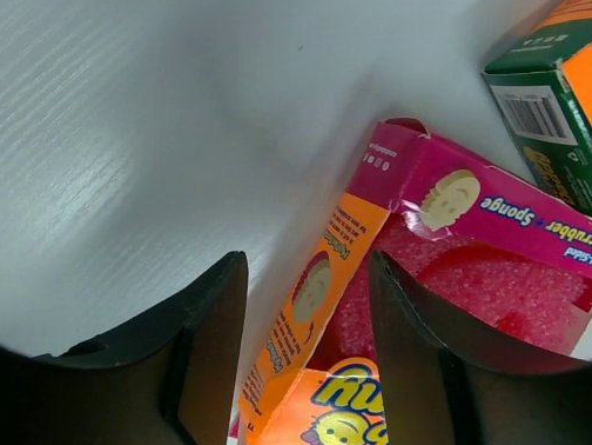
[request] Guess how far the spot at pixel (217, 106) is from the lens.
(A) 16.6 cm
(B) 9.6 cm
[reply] A
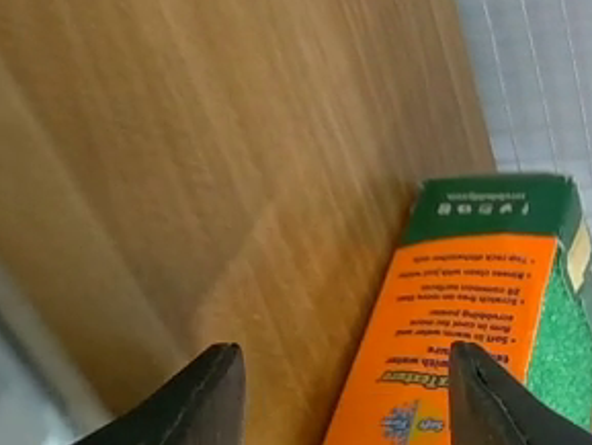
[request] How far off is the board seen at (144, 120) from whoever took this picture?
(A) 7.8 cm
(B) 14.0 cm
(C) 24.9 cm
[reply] B
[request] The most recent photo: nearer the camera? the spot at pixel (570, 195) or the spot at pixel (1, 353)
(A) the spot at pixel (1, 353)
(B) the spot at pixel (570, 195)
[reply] A
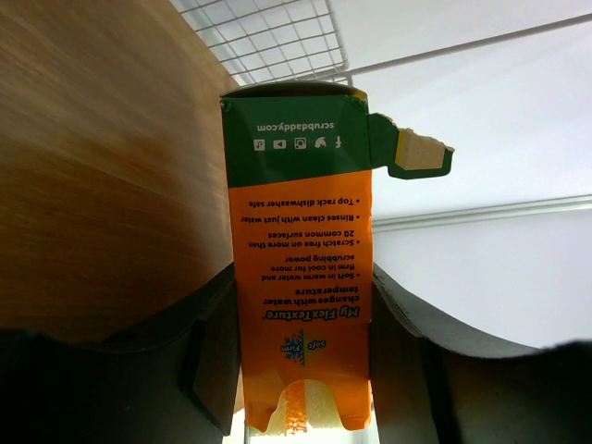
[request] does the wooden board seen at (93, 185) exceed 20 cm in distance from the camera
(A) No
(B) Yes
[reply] A
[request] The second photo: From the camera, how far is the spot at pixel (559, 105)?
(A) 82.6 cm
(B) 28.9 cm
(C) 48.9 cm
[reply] B
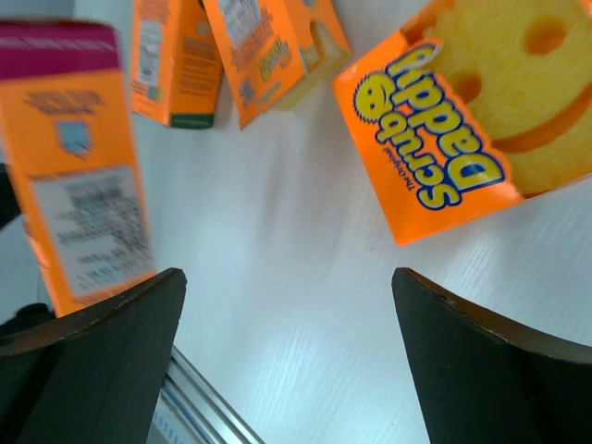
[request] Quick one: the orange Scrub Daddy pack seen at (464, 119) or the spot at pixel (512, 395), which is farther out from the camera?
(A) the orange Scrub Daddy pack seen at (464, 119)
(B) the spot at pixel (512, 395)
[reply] A
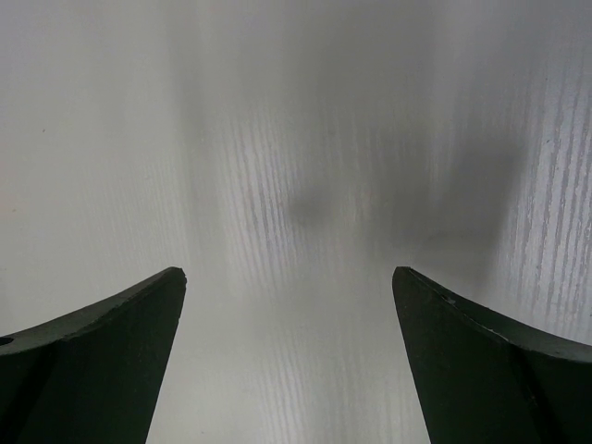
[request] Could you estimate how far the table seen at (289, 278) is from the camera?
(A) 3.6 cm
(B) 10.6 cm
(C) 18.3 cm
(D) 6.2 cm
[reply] C
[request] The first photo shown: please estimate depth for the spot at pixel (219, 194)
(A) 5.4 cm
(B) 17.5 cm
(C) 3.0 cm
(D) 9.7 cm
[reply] B
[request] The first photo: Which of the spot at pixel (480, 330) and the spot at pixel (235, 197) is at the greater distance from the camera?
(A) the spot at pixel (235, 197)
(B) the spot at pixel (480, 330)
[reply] A
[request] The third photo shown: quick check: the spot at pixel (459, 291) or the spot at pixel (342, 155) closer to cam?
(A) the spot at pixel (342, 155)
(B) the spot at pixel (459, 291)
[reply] A
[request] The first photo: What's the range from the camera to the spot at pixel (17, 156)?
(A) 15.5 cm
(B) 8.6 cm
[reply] A
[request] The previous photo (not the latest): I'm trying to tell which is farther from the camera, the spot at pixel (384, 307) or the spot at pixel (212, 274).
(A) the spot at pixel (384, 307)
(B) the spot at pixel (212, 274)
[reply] B
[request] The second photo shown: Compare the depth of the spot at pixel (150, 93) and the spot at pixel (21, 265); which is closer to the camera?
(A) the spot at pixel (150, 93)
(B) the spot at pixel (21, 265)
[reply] B
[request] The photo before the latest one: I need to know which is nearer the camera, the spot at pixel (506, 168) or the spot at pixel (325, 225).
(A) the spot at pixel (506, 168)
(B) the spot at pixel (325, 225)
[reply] A
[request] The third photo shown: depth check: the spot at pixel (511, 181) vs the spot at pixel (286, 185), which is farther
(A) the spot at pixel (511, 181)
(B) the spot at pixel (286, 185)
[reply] A
